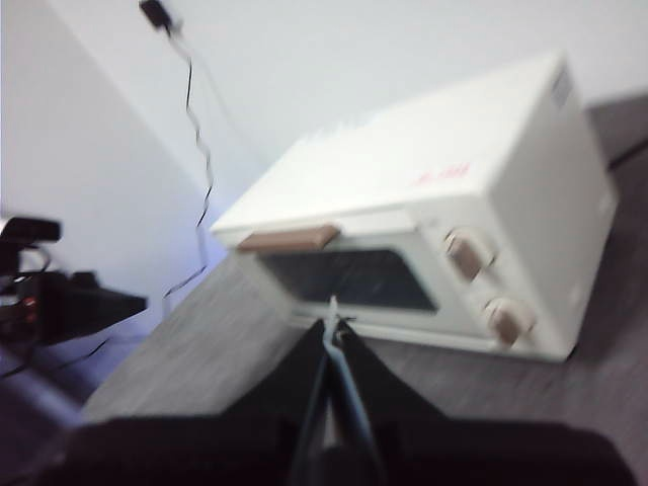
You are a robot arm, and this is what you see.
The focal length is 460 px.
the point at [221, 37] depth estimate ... 91.4 cm
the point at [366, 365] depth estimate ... 10.0 cm
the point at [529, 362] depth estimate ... 40.7 cm
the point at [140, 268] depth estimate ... 109.7 cm
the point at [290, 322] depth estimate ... 60.3 cm
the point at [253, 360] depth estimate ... 63.8 cm
